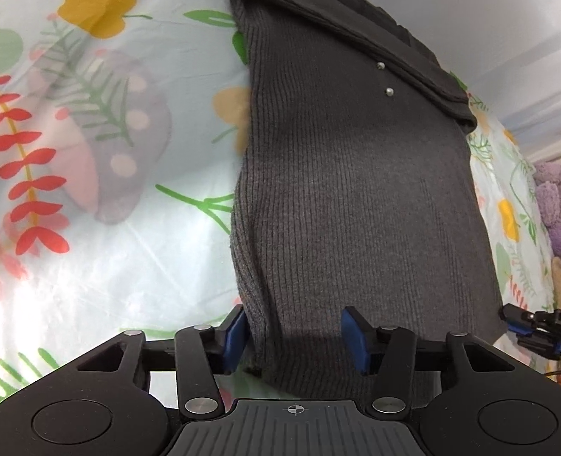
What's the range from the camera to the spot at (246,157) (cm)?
around 19.2 cm

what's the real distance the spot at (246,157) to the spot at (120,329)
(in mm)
around 122 mm

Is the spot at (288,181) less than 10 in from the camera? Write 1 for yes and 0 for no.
1

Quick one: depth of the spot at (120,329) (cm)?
around 12.8 cm

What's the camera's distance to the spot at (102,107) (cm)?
around 15.5 cm

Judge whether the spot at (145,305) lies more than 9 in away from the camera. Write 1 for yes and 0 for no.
0

